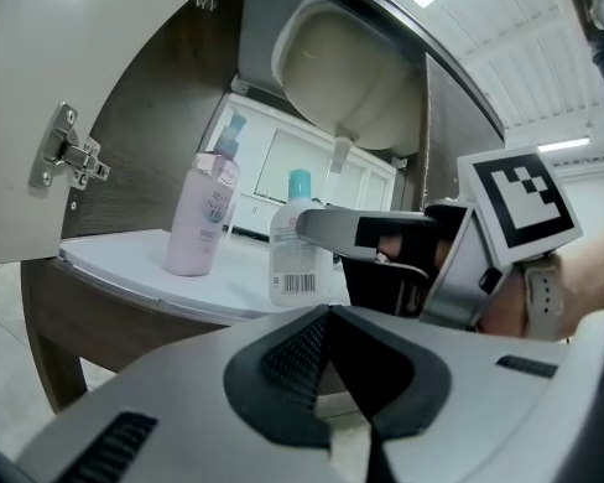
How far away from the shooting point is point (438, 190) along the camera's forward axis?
203 mm

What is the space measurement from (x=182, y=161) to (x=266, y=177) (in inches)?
148.21

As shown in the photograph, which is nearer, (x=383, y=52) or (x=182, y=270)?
(x=182, y=270)

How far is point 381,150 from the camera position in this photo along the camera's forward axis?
674 millimetres

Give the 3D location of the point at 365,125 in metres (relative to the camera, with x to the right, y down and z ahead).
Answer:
(0.152, -0.282, 0.384)

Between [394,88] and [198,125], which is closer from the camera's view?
[394,88]

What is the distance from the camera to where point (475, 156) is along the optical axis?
0.234ft

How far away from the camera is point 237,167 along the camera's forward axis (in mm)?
204

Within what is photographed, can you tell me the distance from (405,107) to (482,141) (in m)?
0.19

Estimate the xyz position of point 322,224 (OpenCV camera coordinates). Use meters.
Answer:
(0.014, -0.012, 0.132)

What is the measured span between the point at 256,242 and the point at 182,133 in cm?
302.2

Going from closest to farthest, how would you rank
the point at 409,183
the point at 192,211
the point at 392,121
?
the point at 192,211, the point at 392,121, the point at 409,183

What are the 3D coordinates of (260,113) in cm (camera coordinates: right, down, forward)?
(-100.8, -285.8, 361.8)

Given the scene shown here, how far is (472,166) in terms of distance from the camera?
7.2cm

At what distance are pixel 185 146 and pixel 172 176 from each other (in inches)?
2.98

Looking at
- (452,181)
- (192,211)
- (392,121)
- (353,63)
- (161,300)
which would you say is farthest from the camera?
(392,121)

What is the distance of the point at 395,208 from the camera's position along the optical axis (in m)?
0.71

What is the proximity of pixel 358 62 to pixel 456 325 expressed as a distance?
438 mm

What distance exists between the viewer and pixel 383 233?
10.5 cm

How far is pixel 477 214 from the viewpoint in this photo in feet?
0.22

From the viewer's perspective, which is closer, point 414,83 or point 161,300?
point 161,300

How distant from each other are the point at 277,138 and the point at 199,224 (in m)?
4.35

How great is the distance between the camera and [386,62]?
24.2 centimetres
